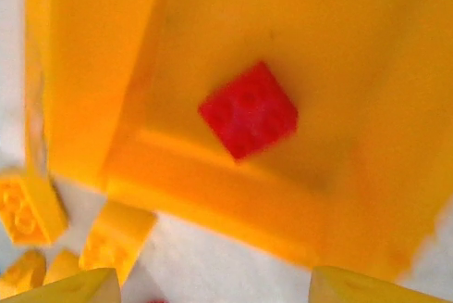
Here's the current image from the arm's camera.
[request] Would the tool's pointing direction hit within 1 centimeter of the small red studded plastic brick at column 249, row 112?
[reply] No
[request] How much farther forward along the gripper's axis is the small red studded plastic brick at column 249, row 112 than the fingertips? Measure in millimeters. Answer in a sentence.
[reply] To be level with the small red studded plastic brick at column 249, row 112, the gripper must still advance 74 millimeters.
